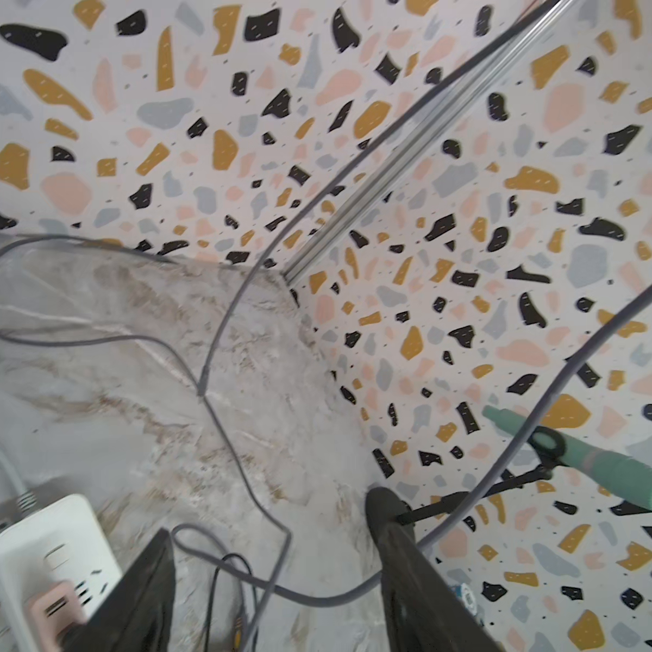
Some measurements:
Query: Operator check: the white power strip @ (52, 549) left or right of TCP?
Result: Left.
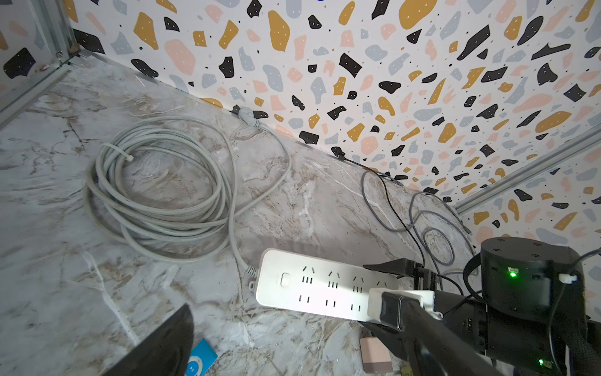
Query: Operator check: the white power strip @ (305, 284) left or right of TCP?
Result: Right.
